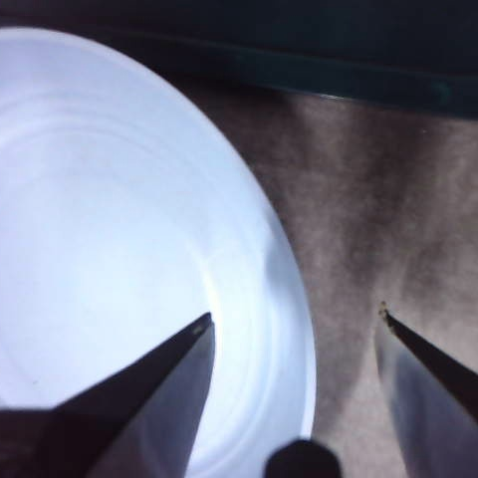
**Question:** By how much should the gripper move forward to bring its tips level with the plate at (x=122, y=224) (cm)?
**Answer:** 4.3

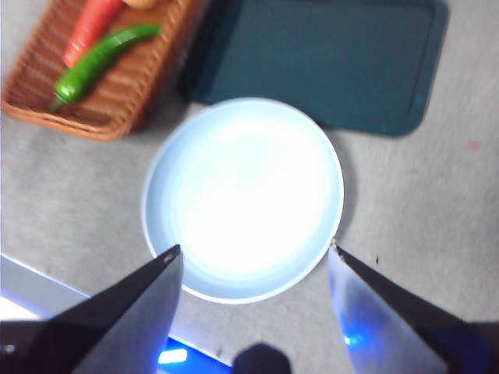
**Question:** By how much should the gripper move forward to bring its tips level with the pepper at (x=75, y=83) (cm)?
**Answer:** 31.8

